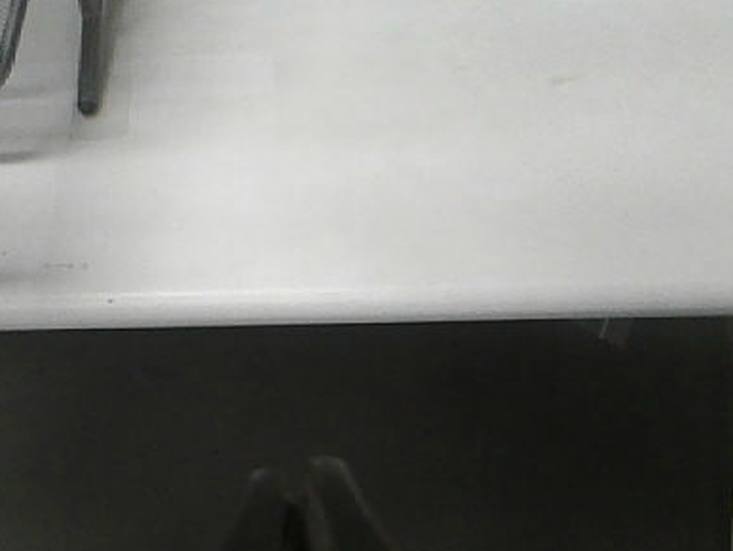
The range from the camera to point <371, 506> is 1.116 m.
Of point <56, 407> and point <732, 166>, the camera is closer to point <732, 166>.
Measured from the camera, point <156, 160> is 0.461 m away.
